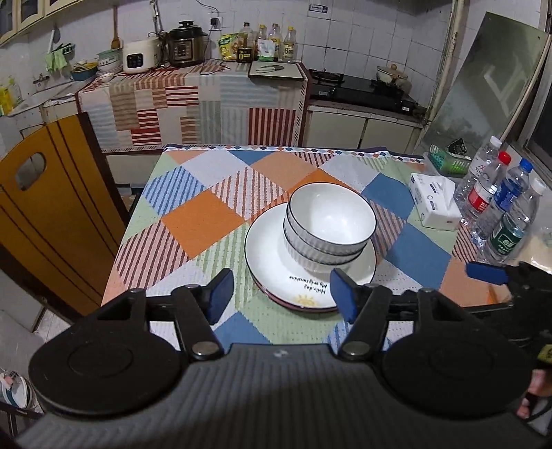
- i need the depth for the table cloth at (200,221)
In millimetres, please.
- 474 mm
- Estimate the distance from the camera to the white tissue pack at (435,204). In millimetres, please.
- 481 mm
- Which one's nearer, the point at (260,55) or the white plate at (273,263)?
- the white plate at (273,263)
